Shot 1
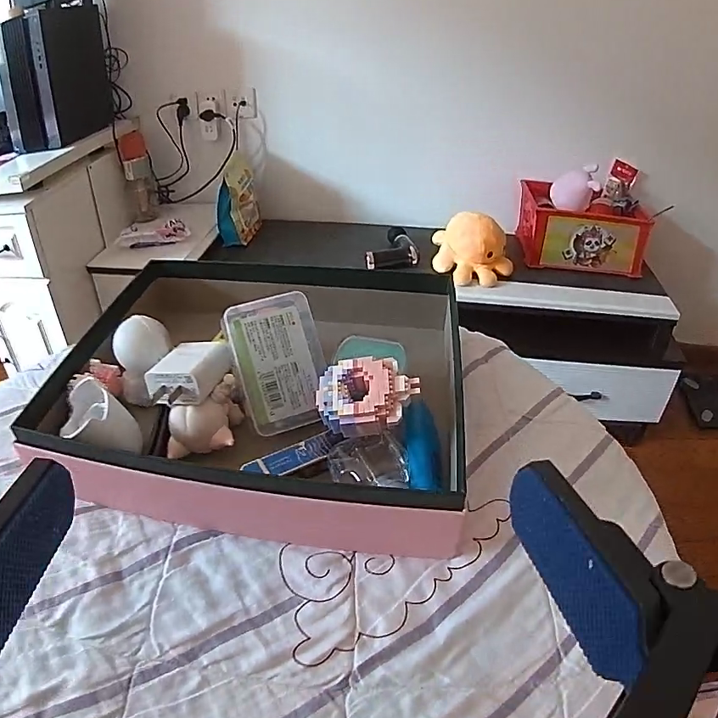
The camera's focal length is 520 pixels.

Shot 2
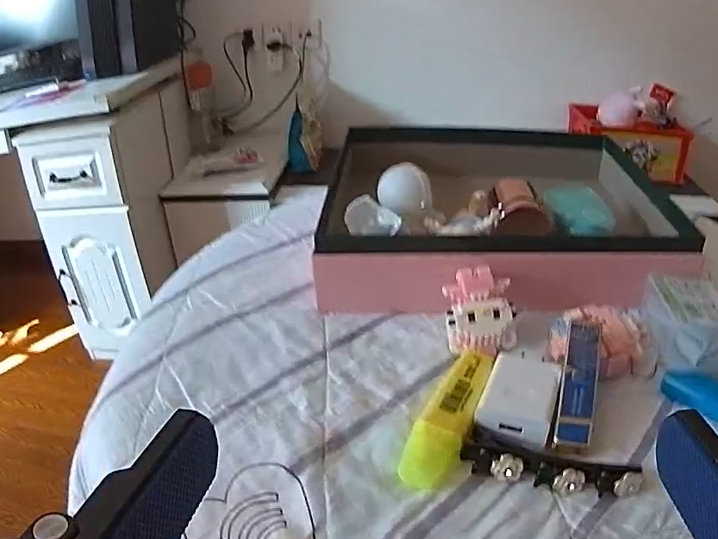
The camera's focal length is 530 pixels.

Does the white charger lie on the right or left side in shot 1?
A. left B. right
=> A.
